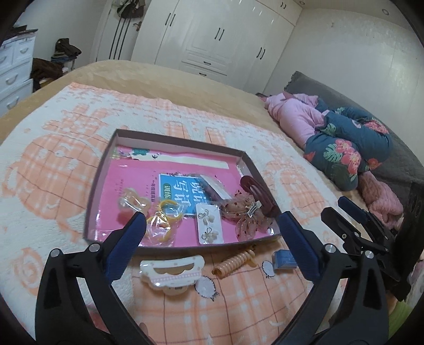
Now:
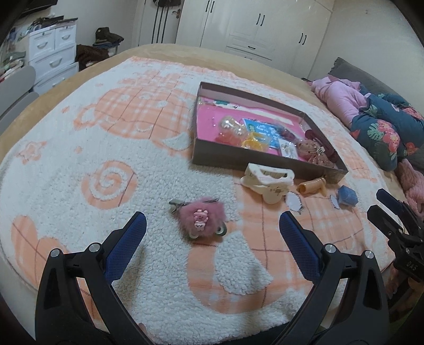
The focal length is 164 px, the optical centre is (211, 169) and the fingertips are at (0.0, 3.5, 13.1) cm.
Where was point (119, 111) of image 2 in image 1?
[35, 175]
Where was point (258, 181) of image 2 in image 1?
[151, 283]
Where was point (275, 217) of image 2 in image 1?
[180, 309]
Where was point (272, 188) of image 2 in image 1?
[170, 287]
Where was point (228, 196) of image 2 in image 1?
[125, 293]
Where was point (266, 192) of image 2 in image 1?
[165, 289]
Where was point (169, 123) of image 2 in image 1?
[76, 194]
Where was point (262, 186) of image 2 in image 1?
[157, 287]
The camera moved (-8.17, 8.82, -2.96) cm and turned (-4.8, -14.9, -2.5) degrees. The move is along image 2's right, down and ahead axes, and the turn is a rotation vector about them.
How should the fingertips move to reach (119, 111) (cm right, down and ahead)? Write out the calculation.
Match in image 1: (35, 175)
Lens distortion: too large to triangulate
Estimated depth ≈ 25.0 cm
Right of the camera ≈ -16.9 cm
Down from the camera ≈ -10.4 cm
Offset = (right, down, depth) − fingertips = (-16.9, -10.4, 25.0) − (0.0, 3.5, 13.1) = (-16.9, -13.9, 11.9) cm
Would the fingertips close on that exact spot? no
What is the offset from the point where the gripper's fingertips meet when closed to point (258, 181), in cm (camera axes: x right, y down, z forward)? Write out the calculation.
Match in image 1: (151, 283)
Lens distortion: too large to triangulate
Estimated depth ≈ 17.8 cm
Right of the camera = (x − centre x) × depth ÷ focal length = (258 − 211) × 17.8 ÷ 164 = 5.1 cm
Down from the camera = (y − centre y) × depth ÷ focal length = (181 − 169) × 17.8 ÷ 164 = 1.3 cm
Offset = (right, down, depth) − fingertips = (5.1, 1.3, 17.8) − (0.0, 3.5, 13.1) = (5.1, -2.2, 4.7) cm
Would the fingertips close on that exact spot? no
